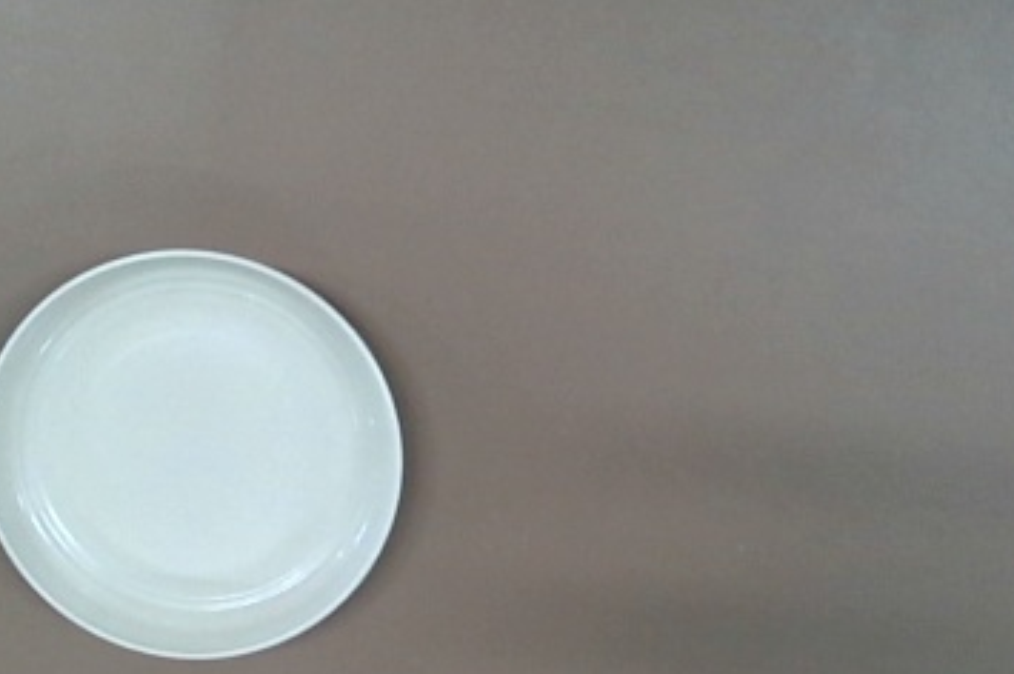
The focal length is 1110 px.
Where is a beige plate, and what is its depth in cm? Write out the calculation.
Pixel: (187, 452)
Endpoints: (191, 252), (191, 658)
Size in pixels = 658 - 252 = 406 px
Actual size ≈ 20.0 cm
Depth = focal length × actual size / size in pixels = 1110 × 20.0 / 406 = 54.7 cm
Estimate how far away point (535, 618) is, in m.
0.564
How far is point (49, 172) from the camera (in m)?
0.512
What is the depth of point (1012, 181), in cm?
50.9
